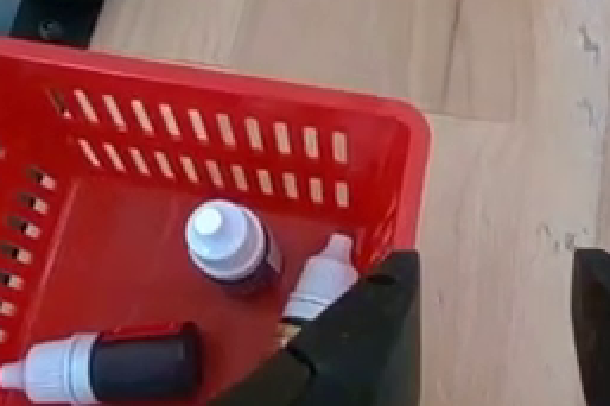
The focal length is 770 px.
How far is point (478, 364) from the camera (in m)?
0.21
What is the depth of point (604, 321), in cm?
9.0
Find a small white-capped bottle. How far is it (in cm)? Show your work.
Pixel: (233, 250)
Edge pixels: (206, 275), (260, 221)
Size in the image = sqrt((260 - 206)^2 + (275 - 221)^2) = 76 px
True size: about 1.8 cm
Depth = focal length * true size / size in the image = 770 * 1.8 / 76 = 18.2 cm
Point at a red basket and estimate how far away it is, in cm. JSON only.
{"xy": [70, 146], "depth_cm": 20.5}
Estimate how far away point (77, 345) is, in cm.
18.7
